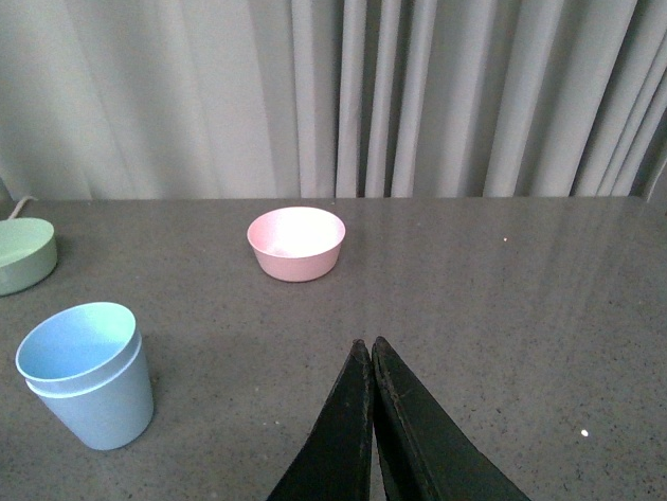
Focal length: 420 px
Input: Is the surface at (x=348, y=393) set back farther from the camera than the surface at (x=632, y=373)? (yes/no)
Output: no
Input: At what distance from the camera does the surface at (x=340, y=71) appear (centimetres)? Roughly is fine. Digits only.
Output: 60
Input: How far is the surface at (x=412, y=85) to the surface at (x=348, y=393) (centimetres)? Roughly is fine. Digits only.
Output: 58
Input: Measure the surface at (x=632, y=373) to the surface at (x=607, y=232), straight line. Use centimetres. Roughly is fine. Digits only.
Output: 28
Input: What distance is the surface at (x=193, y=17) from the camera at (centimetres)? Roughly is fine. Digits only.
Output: 55
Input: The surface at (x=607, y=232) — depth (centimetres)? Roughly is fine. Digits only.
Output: 60
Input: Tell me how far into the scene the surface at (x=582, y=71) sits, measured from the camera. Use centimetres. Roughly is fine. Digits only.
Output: 58
